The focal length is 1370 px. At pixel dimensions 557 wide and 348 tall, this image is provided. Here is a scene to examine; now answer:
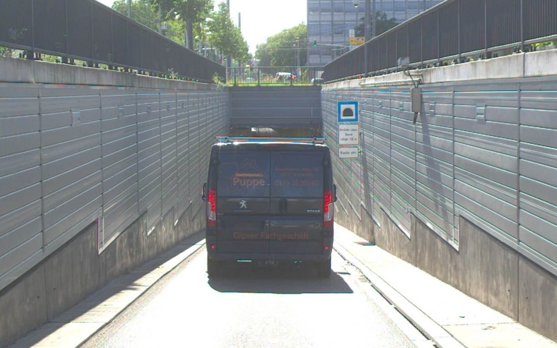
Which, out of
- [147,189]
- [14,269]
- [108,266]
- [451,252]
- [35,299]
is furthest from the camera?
[147,189]

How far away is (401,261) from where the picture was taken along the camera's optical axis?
27311 millimetres

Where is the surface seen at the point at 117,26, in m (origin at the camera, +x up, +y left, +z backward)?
(2.30, 2.53, -21.52)

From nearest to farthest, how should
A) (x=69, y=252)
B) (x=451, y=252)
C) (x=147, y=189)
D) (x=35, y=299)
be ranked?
(x=35, y=299) → (x=69, y=252) → (x=451, y=252) → (x=147, y=189)

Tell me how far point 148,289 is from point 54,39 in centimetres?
507

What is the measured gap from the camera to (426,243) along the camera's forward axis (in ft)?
79.3

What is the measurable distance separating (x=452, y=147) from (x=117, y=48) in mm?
5458

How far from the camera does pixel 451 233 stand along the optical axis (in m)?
20.4

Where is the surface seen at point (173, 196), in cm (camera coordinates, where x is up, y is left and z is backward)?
(-49, 223, -2898)

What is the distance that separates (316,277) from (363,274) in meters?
1.01

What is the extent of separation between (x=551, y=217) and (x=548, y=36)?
2178mm

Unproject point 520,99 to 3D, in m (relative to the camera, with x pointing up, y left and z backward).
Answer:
(0.78, -2.55, -14.43)

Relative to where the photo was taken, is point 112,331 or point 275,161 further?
point 275,161

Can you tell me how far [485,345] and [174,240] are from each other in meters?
16.8

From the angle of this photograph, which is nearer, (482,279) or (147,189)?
(482,279)

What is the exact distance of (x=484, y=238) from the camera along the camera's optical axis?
55.5 ft

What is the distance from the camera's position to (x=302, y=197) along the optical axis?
20923 millimetres

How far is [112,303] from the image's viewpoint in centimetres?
1698

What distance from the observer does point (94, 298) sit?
659 inches

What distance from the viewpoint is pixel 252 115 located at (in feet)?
242

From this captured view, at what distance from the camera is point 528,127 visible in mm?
14013

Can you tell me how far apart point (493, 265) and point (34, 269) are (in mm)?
5982

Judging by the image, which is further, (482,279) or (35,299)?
(482,279)
